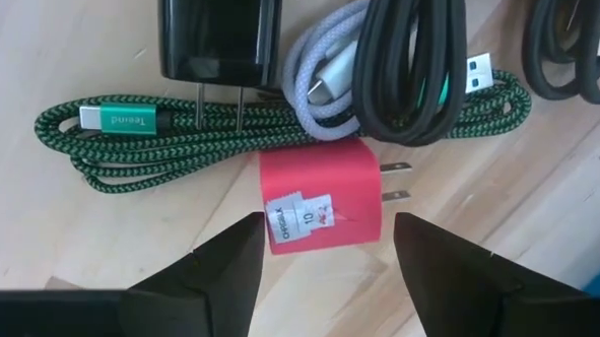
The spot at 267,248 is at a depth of 6 in.
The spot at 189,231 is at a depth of 6 in.
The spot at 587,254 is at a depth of 7 in.
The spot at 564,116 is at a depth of 6 in.
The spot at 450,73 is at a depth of 4 in.
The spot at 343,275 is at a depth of 6 in.
